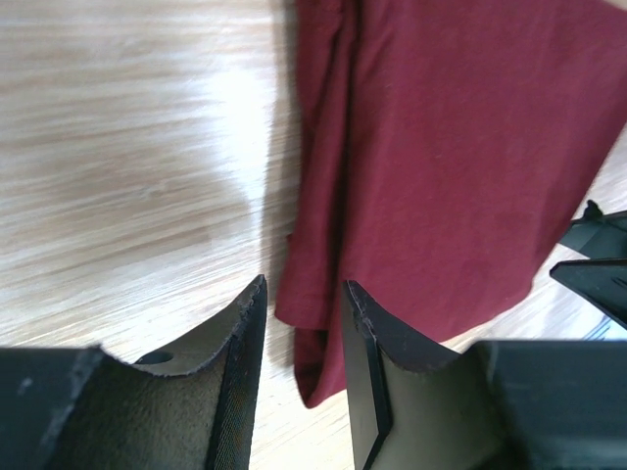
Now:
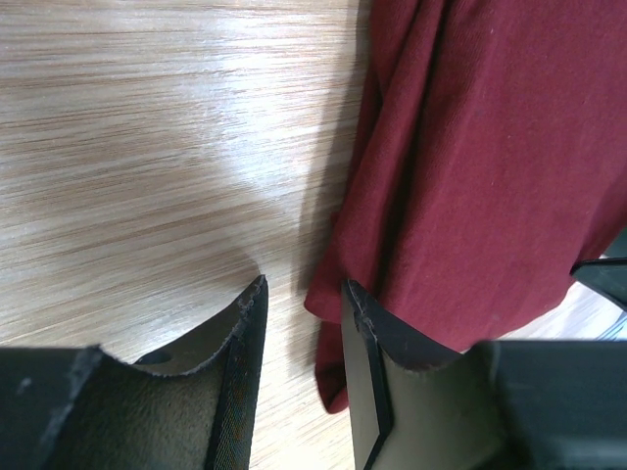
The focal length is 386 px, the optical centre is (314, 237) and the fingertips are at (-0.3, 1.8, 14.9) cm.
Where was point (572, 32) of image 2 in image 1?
[479, 67]
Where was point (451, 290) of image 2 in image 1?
[404, 292]
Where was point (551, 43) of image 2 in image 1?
[460, 78]
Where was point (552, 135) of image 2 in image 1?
[480, 150]
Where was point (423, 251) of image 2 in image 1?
[368, 260]
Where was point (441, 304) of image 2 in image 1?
[396, 305]
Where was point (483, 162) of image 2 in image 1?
[417, 179]
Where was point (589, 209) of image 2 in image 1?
[533, 208]
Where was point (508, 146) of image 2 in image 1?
[439, 163]
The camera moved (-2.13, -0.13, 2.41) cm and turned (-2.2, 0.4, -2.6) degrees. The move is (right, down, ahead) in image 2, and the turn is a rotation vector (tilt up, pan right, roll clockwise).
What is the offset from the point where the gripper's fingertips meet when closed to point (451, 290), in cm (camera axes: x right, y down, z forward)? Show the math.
Match in image 1: (404, 292)
Lens distortion: small
Without the rotation = (404, 292) rotated by (2.2, -0.4, 2.6) degrees = (398, 281)
Parallax in x = 398 - 451 = -53 px
Pixels from centre = 398 - 314 = 84 px
Depth = (focal length × move right - pixels from centre × move ahead) / parallax = (386 × (-2.13) - 84 × 2.41) / (-53) = (-822.18 - 202.44) / (-53) = -1024.62 / (-53) = 19.3 cm
Right of the camera = (x - centre x) × depth / focal length = (451 - 314) × 19.3 / 386 = 6.8 cm
Down from the camera = (y - centre y) × depth / focal length = (290 - 237) × 19.3 / 386 = 2.7 cm
Offset = (right, down, depth) - fingertips = (6.8, 2.7, 19.3) - (-0.3, 1.8, 14.9) = (7.1, 0.9, 4.4) cm
Between the fingers? no
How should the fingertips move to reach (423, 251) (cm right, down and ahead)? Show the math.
Match in image 1: (368, 260)
Lens distortion: small
Without the rotation = (368, 260) rotated by (2.2, -0.4, 2.6) degrees = (364, 248)
Parallax in x = 364 - 423 = -59 px
Pixels from centre = 364 - 314 = 50 px
Depth = (focal length × move right - pixels from centre × move ahead) / parallax = (386 × (-2.13) - 50 × 2.41) / (-59) = (-822.18 - 120.5) / (-59) = -942.68 / (-59) = 16.0 cm
Right of the camera = (x - centre x) × depth / focal length = (423 - 314) × 16.0 / 386 = 4.5 cm
Down from the camera = (y - centre y) × depth / focal length = (251 - 237) × 16.0 / 386 = 0.6 cm
Offset = (right, down, depth) - fingertips = (4.5, 0.6, 16.0) - (-0.3, 1.8, 14.9) = (4.8, -1.2, 1.1) cm
Between the fingers? no
